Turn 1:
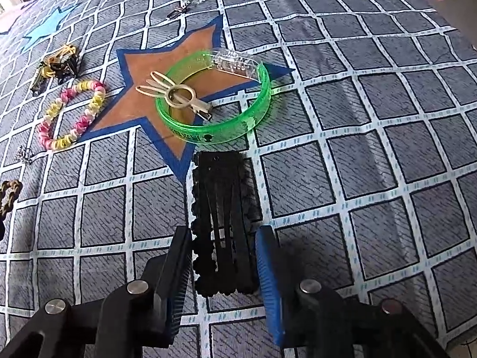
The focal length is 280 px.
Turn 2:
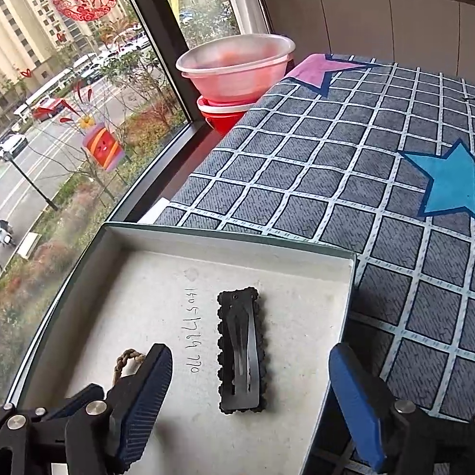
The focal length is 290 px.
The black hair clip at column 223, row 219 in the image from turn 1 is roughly 0.029 m across.
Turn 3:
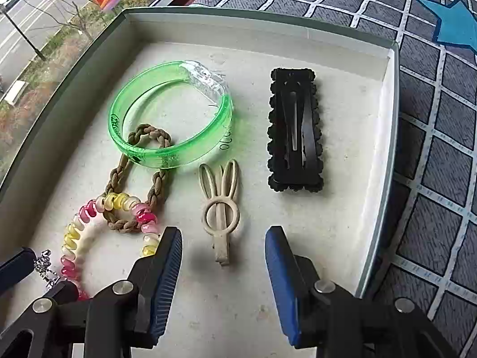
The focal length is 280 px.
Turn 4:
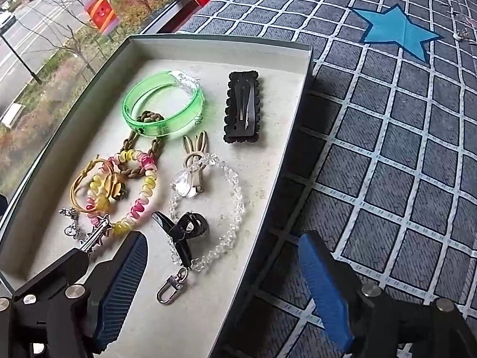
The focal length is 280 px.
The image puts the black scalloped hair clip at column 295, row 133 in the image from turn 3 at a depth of 0.143 m.
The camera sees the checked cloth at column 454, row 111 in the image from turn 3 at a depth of 0.136 m.
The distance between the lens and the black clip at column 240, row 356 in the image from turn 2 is 0.171 m.
